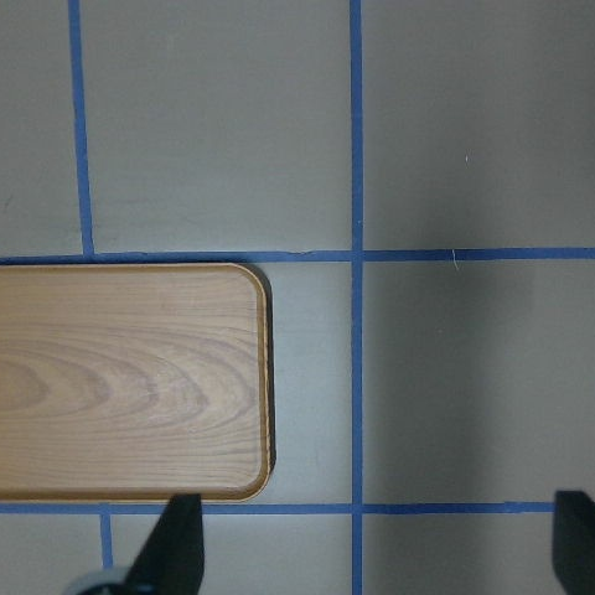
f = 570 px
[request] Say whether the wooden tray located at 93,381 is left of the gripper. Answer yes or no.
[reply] yes
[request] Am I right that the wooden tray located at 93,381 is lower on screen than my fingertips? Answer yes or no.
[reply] no
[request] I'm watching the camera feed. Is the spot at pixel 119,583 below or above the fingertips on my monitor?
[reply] below
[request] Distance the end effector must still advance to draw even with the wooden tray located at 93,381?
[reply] around 370 mm
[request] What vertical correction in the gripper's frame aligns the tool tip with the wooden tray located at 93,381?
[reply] 58 mm down
